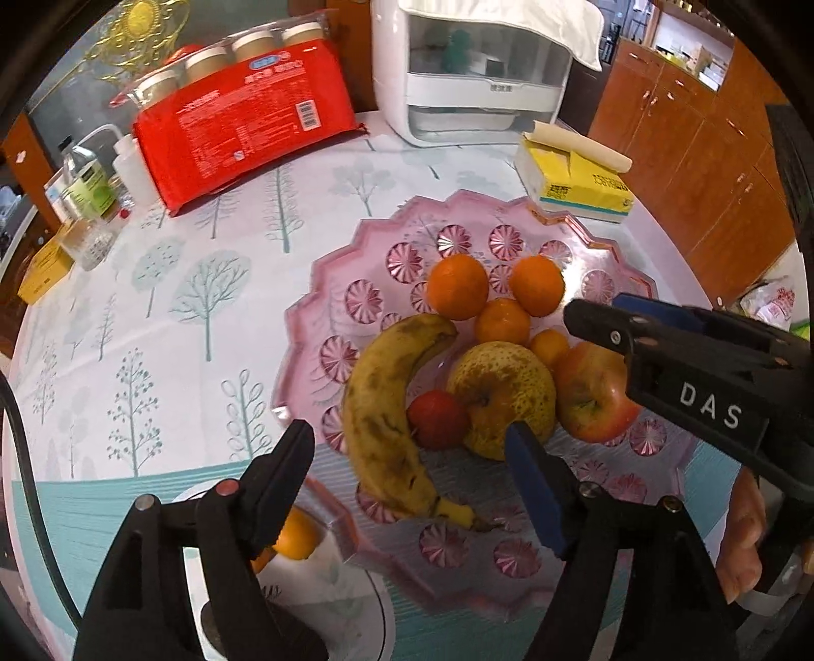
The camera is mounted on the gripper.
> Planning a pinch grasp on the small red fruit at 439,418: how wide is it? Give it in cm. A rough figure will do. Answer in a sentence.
The estimated width of the small red fruit at 439,418 is 3 centimetres.
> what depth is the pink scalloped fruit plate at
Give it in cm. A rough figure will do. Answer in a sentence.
The pink scalloped fruit plate is at a depth of 21 centimetres.
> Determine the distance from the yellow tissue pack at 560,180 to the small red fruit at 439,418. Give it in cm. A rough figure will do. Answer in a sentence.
From the yellow tissue pack at 560,180 to the small red fruit at 439,418 it is 29 centimetres.
